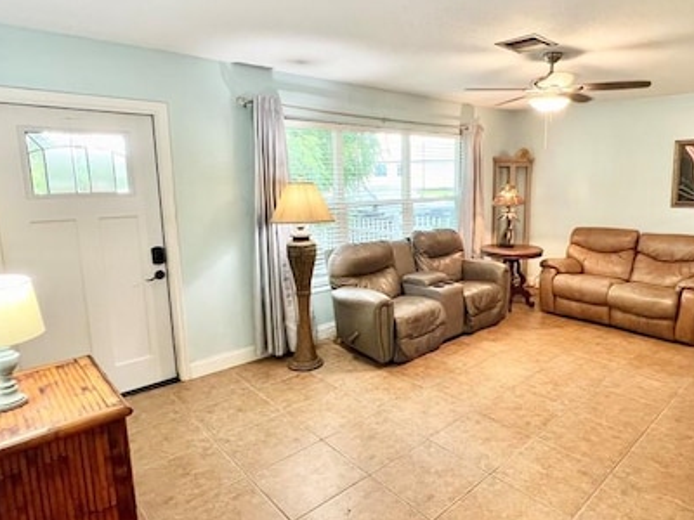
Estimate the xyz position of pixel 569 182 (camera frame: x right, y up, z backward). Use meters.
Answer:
(2.79, 0.96, -5.24)

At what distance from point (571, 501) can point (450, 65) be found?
294cm

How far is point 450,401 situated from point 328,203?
2.20 metres

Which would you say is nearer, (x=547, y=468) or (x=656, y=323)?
(x=547, y=468)

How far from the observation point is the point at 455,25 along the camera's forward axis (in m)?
2.42

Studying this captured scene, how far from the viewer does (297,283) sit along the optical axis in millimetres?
3735

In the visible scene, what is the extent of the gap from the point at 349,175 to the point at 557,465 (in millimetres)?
3099

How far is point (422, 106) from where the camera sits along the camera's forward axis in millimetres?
4798

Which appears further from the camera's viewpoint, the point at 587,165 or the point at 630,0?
the point at 587,165

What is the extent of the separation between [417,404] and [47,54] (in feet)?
10.1

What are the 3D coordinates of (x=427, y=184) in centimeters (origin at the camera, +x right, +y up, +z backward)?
(96, 87, -512)

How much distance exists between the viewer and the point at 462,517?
2.04m

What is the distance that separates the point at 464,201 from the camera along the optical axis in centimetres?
529

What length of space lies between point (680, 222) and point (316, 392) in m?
4.09

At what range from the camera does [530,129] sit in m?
5.55

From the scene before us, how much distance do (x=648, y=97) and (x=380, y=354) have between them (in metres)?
3.92

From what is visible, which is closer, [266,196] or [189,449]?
[189,449]

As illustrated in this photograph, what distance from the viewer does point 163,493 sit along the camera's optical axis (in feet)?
8.06

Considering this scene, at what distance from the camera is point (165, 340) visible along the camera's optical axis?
3.66 meters

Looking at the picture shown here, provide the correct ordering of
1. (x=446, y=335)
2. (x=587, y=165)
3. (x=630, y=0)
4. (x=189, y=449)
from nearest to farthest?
1. (x=630, y=0)
2. (x=189, y=449)
3. (x=446, y=335)
4. (x=587, y=165)

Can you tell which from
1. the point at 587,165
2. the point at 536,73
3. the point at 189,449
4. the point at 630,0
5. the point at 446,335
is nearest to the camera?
the point at 630,0

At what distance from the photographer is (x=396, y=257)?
4.39 meters

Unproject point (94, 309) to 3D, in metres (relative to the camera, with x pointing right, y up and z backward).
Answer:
(-1.61, -0.32, -3.35)
